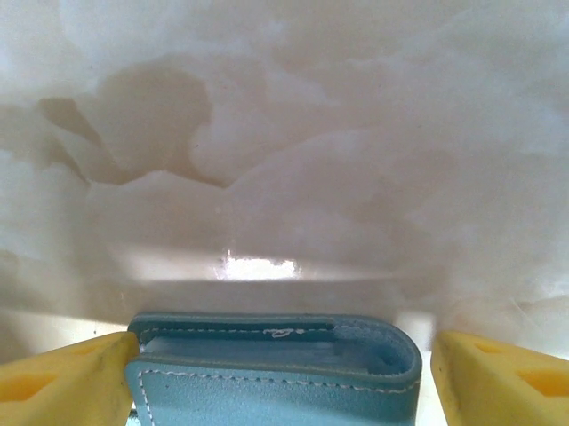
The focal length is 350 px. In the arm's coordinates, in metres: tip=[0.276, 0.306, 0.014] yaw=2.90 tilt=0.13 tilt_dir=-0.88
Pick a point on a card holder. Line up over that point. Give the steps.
Card holder: pixel (266, 396)
Spot straight below the gripper: (287, 348)
Error right in the picture ≈ -0.003 m
Error up in the picture ≈ 0.001 m
Picture right, in the arm's axes = (cos(yaw), sin(yaw)) = (cos(2.90), sin(2.90)) = (-0.971, 0.239)
Picture up, in the arm's axes = (-sin(yaw), cos(yaw)) = (-0.239, -0.971)
Move = error right * picture right + error up * picture up = -0.003 * (-0.971, 0.239) + 0.001 * (-0.239, -0.971) = (0.003, -0.002) m
New position = tip + move = (0.276, 0.306) + (0.003, -0.002) = (0.279, 0.304) m
Length of the move = sqrt(0.003^2 + (-0.002)^2) = 0.004 m
Lined up to begin with (within 0.02 m)? 0.004 < 0.02, so yes
